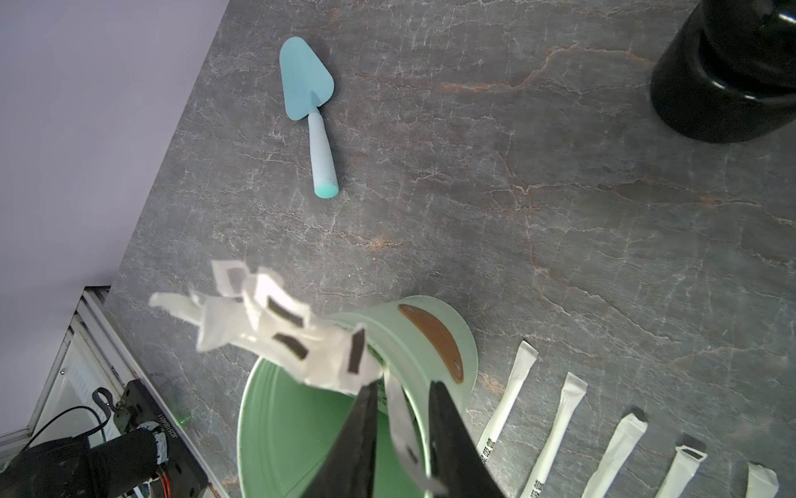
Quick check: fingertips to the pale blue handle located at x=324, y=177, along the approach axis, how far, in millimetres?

231 millimetres.

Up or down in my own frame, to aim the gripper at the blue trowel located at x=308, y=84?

Up.

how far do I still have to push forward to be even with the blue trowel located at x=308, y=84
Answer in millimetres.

321 millimetres.

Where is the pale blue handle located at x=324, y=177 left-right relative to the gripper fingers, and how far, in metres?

Left 0.082 metres.

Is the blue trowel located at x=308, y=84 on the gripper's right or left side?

Left.

